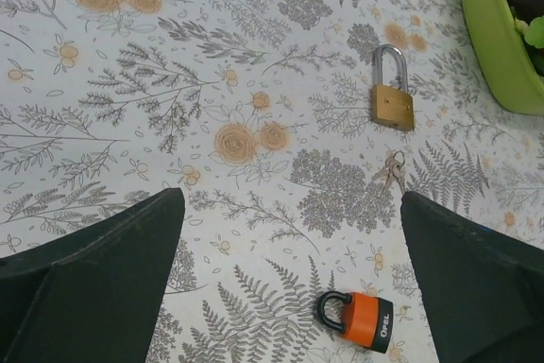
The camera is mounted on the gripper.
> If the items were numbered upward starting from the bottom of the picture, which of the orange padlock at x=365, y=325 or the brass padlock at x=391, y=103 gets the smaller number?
The orange padlock.
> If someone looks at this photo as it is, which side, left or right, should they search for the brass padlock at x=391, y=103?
Right.
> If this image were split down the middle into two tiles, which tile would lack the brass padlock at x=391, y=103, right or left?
Left.
